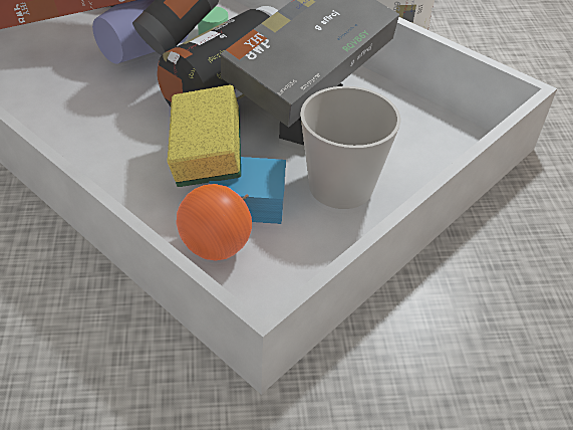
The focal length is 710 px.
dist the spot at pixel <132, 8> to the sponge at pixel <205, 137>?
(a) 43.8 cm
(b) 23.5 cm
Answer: b
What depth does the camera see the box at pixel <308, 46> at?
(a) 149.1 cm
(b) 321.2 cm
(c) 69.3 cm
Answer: c
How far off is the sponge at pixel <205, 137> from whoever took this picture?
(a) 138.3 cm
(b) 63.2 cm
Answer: b
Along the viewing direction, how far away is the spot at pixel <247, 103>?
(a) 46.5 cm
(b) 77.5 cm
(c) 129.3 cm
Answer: b
